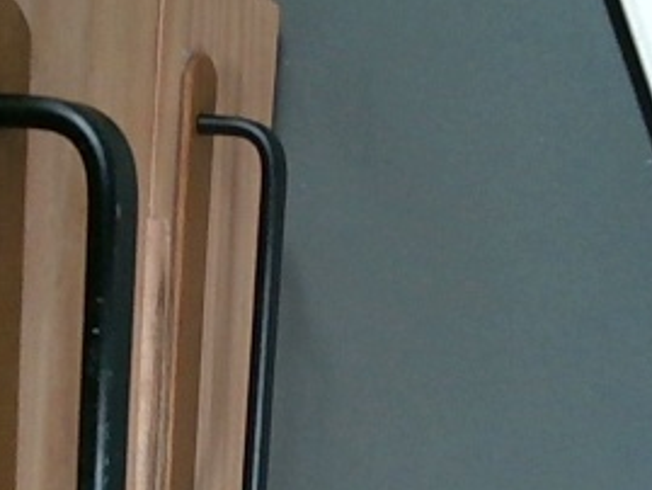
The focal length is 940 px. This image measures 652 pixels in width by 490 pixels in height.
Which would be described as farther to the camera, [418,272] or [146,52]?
[418,272]

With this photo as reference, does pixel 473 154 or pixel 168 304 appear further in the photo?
pixel 473 154

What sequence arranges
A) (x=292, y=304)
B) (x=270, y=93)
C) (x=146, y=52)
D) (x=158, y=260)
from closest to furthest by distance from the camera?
(x=146, y=52) → (x=158, y=260) → (x=270, y=93) → (x=292, y=304)

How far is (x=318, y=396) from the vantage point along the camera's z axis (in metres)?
0.468

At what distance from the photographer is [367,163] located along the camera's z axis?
45.4cm

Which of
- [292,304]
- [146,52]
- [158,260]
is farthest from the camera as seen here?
[292,304]

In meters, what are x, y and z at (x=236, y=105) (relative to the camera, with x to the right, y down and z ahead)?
(-0.038, -0.057, 0.386)

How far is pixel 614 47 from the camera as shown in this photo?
1.408ft

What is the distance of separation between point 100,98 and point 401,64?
22.3 cm

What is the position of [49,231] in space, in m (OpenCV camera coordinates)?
(-0.067, -0.003, 0.220)

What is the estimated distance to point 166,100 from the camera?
0.994 feet

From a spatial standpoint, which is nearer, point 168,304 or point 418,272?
point 168,304

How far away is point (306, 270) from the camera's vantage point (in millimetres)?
463

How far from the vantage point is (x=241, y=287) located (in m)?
0.403

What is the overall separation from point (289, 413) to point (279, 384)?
16 mm

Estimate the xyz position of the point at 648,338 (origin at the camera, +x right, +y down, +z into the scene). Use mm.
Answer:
(146, 43, 437)

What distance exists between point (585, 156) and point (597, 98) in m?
0.026

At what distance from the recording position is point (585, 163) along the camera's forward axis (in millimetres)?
436

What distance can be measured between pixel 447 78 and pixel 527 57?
0.037 meters

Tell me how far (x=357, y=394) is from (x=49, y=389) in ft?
0.836

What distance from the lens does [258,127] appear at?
33.0 centimetres

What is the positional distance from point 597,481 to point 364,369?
0.120 m

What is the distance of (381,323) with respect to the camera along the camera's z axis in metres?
0.459
